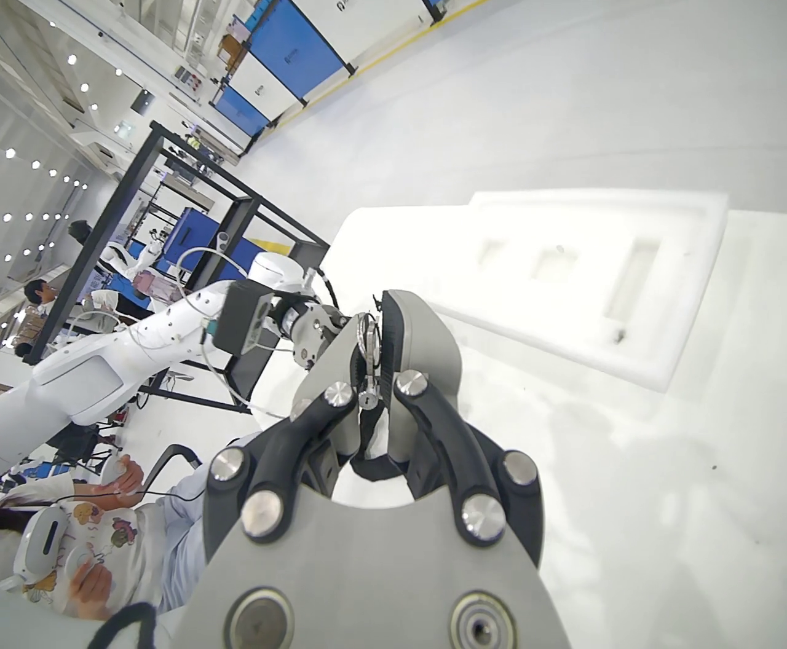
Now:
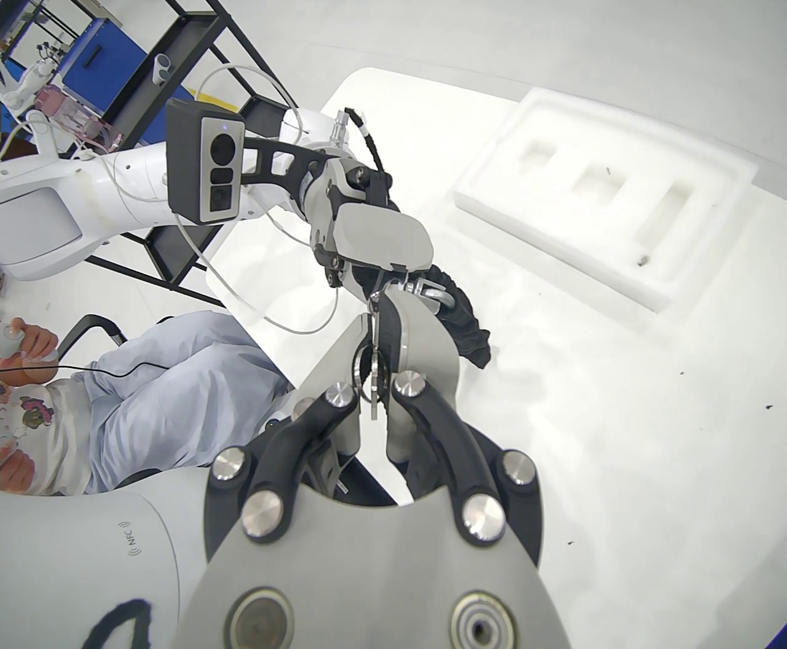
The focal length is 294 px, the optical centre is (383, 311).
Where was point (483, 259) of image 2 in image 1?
[465, 358]
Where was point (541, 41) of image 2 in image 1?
[530, 123]
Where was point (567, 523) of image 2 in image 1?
out of view
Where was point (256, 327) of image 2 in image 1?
hidden
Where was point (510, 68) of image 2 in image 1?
[506, 156]
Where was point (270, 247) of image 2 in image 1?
[295, 372]
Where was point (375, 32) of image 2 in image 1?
[391, 163]
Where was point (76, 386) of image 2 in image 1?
[158, 510]
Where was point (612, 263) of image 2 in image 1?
[584, 346]
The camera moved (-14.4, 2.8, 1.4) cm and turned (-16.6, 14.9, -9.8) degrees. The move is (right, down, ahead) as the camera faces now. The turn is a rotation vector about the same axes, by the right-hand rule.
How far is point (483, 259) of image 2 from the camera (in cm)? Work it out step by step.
In image 1: (465, 358)
Lens distortion: small
Without the rotation = (465, 358) rotated by (16.6, -14.9, 9.8) degrees = (384, 278)
Parallax in x = 384 - 483 = -99 px
Pixels from centre = 384 - 383 = 1 px
Depth = (focal length * move right - pixels from centre * move ahead) / parallax = (294 * (-14.4) - 1 * 1.4) / (-99) = (-4233.6 - 1.4) / (-99) = -4235 / (-99) = 42.8 cm
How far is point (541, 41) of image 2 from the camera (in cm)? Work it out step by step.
In image 1: (530, 123)
Lens distortion: too large to triangulate
Depth ≈ 111.2 cm
